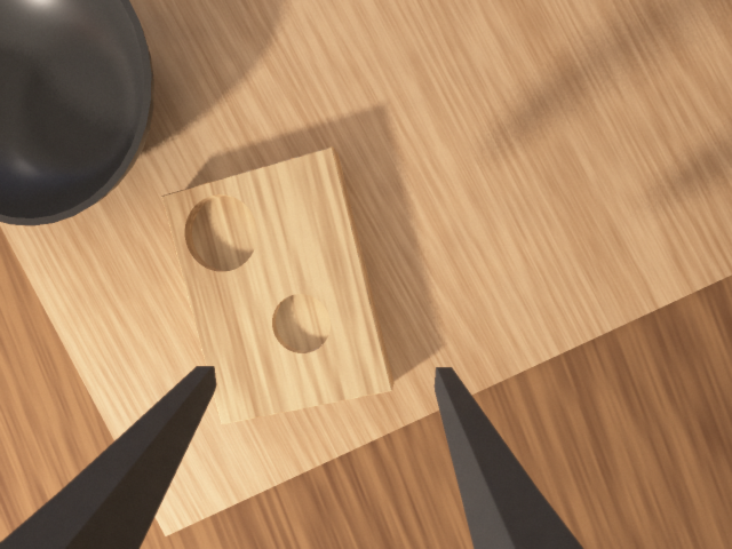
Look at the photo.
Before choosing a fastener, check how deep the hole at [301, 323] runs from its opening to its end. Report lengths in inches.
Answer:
0.2
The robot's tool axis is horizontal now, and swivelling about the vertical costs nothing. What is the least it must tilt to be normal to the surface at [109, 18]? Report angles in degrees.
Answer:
45
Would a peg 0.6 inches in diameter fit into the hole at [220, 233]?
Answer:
Yes
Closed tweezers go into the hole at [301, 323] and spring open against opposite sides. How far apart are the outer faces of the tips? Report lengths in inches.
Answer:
1.0
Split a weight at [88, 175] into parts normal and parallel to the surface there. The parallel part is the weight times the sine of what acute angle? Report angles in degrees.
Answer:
28
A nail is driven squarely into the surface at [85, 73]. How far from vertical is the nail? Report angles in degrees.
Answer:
0
